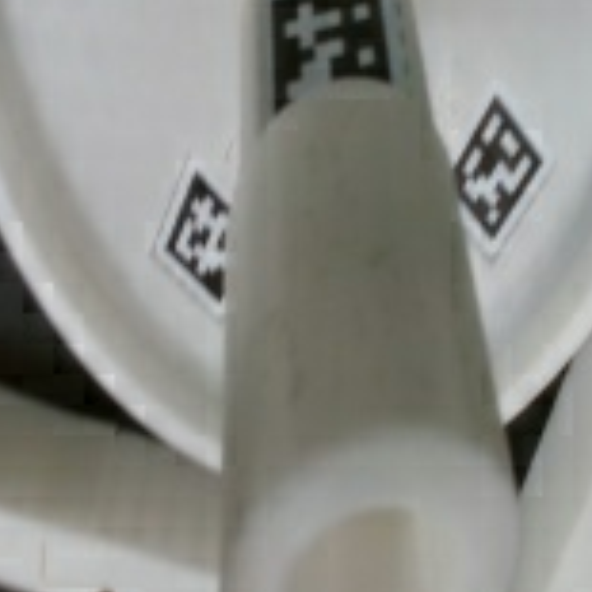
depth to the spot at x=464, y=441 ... 75 millimeters
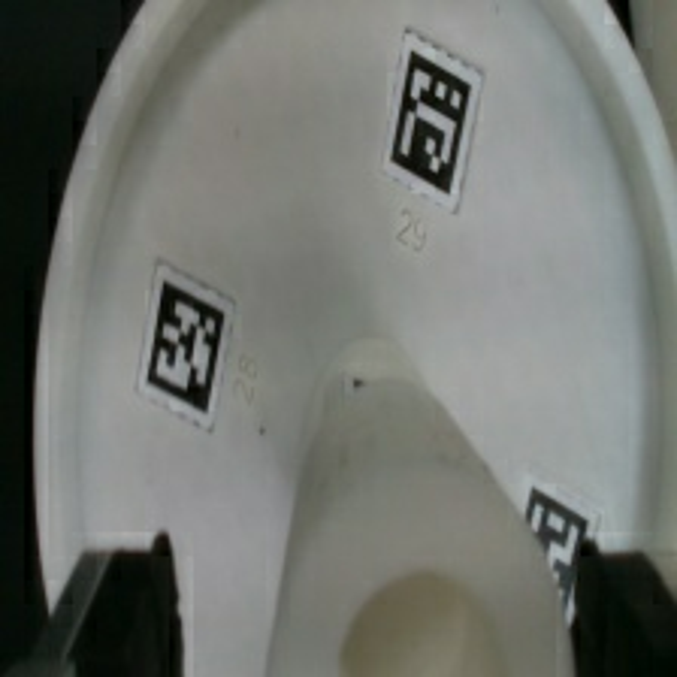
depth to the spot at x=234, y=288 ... 153 millimeters
